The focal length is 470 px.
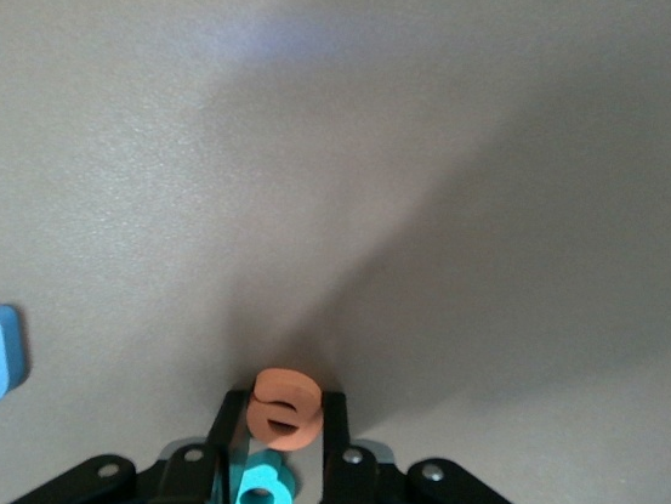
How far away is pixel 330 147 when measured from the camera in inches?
5.30

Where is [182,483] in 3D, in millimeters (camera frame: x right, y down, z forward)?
(-35, 53, 105)

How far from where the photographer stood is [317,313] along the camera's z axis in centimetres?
14.8

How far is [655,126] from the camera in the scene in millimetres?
133

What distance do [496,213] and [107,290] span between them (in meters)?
0.122

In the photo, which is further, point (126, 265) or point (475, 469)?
point (475, 469)

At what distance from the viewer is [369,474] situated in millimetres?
111

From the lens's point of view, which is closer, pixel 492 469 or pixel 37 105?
pixel 37 105

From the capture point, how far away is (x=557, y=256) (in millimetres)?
143

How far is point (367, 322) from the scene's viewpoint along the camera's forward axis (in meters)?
0.149

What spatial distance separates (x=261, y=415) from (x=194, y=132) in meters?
0.090

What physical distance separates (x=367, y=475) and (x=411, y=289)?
5.7 centimetres

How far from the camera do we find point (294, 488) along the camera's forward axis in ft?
0.530

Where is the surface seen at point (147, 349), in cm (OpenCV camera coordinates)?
(-6.2, 3.2, 15.1)

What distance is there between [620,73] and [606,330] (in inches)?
3.02

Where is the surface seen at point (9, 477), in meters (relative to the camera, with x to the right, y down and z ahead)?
(-0.119, 0.082, 0.165)

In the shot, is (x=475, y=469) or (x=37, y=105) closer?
(x=37, y=105)

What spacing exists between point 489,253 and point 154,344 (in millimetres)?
110

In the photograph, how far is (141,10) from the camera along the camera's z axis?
0.124 meters

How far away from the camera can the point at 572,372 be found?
154 millimetres

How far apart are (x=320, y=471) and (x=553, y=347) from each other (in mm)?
89
